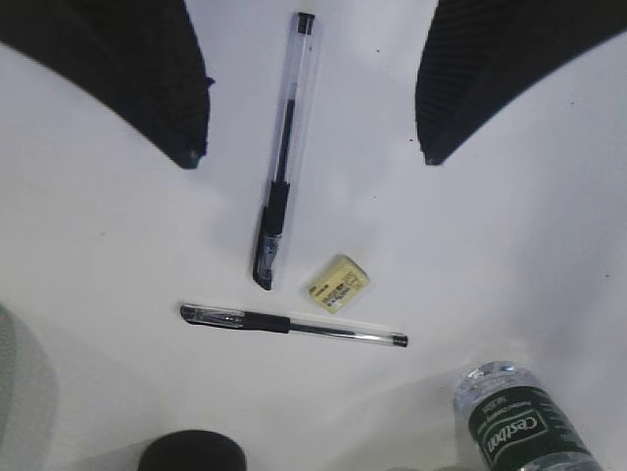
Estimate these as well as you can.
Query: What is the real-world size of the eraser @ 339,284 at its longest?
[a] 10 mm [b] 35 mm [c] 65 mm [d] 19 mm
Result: [b] 35 mm
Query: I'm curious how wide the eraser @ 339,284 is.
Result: 24 mm.
